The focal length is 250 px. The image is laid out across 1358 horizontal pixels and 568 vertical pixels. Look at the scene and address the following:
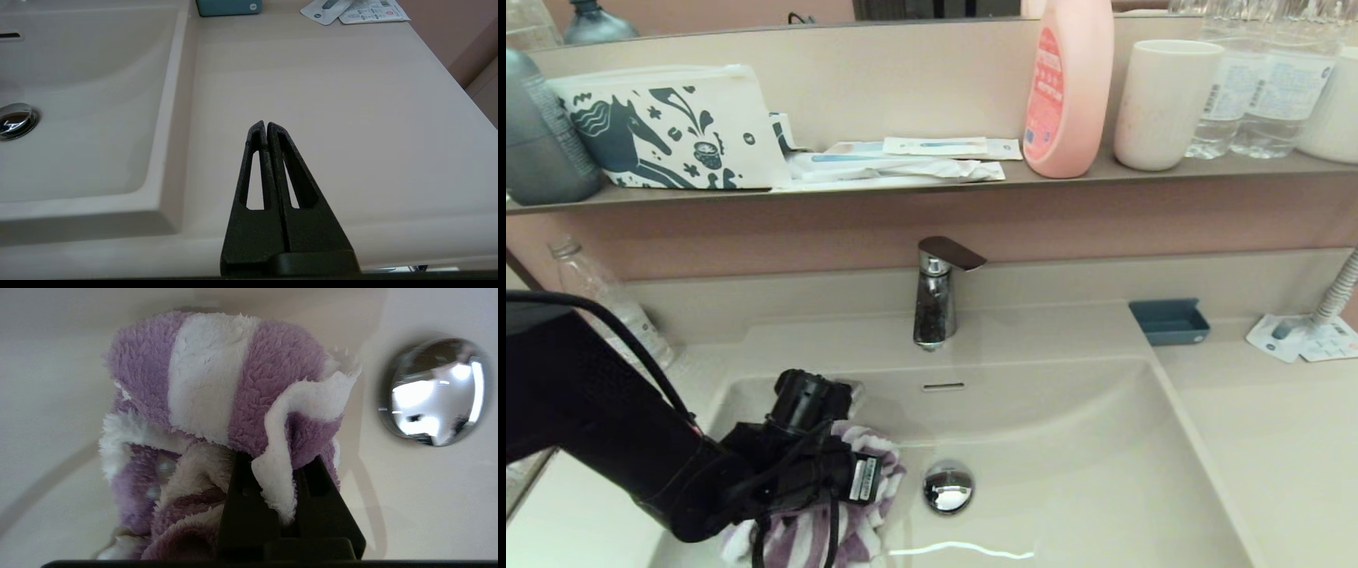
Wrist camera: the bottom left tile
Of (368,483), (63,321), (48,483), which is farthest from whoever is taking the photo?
(368,483)

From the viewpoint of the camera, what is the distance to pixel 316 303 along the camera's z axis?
15.6 centimetres

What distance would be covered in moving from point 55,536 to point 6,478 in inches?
1.62

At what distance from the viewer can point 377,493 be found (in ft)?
0.61

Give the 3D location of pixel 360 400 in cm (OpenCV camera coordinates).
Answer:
(7.6, -2.2, 17.3)

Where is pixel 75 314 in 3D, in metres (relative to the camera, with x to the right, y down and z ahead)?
(-0.080, -0.054, 0.115)

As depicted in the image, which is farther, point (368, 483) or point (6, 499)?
point (368, 483)

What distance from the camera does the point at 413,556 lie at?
193mm

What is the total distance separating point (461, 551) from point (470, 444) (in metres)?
0.09

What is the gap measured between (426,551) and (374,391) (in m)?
0.13

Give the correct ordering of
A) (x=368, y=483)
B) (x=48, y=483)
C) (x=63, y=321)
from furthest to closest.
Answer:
(x=368, y=483) > (x=48, y=483) > (x=63, y=321)

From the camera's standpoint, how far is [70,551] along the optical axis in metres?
0.15

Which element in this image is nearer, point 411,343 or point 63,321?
point 63,321

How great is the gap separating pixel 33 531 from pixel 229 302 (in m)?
0.17

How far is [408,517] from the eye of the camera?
0.19m

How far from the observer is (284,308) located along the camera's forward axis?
0.15 meters

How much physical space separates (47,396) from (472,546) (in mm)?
310

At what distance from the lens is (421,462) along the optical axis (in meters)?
0.18

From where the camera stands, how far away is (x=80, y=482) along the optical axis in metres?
0.15

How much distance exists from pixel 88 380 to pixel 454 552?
285mm

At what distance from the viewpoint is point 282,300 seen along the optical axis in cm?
15.3

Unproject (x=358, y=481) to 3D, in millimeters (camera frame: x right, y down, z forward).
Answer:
(79, 36, 183)

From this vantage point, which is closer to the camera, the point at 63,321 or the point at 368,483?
the point at 63,321
